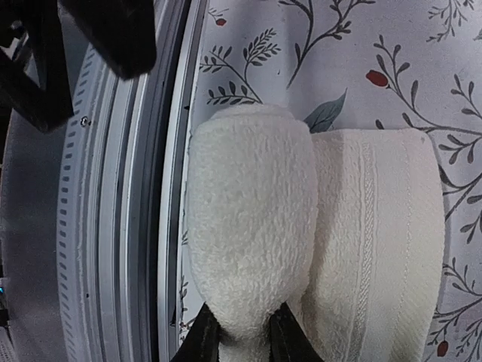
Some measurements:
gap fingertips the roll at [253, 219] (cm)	4.6
